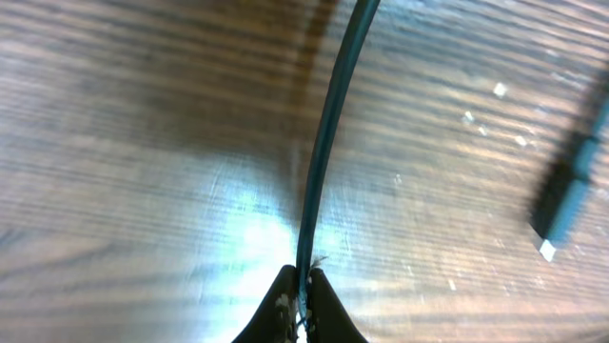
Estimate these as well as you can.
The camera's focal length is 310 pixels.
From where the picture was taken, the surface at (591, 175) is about 10.2 cm away.
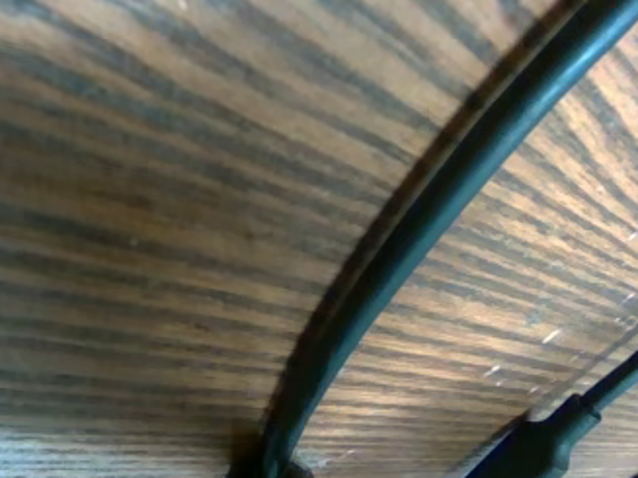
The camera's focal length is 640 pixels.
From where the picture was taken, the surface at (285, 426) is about 8.3 cm away.
